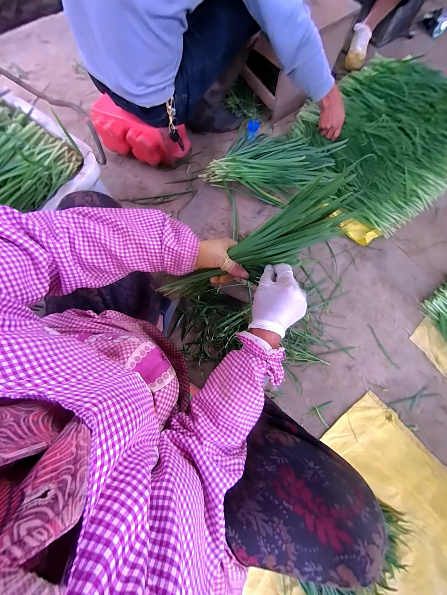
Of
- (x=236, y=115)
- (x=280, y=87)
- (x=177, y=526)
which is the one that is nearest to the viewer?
(x=177, y=526)

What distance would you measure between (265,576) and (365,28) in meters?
2.153

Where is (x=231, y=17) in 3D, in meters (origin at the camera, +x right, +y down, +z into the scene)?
(0.021, -0.744, 0.512)

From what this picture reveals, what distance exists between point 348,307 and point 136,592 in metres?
0.786

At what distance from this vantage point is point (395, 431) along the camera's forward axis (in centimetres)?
60.5

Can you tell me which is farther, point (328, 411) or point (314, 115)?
point (314, 115)

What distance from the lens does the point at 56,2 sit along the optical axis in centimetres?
112.2

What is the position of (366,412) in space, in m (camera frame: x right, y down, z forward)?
(0.462, 0.372, 0.621)

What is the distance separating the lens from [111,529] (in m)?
0.124

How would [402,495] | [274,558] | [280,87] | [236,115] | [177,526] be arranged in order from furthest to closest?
[236,115] > [280,87] > [402,495] > [274,558] > [177,526]

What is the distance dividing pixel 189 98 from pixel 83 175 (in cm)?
49.2

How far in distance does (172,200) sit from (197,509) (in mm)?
895

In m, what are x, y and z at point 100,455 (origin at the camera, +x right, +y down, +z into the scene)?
(-0.081, 0.104, 0.127)

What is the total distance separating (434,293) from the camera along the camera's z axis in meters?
0.680

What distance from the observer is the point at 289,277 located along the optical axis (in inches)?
11.13

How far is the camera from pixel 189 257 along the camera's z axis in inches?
12.58

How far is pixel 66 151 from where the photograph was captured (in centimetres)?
38.2

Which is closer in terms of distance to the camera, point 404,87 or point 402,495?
point 402,495

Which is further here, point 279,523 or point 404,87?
point 404,87

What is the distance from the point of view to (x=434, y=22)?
3.370 feet

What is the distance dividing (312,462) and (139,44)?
0.923 m

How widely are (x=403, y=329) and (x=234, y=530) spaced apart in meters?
0.780

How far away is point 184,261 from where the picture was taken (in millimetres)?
320
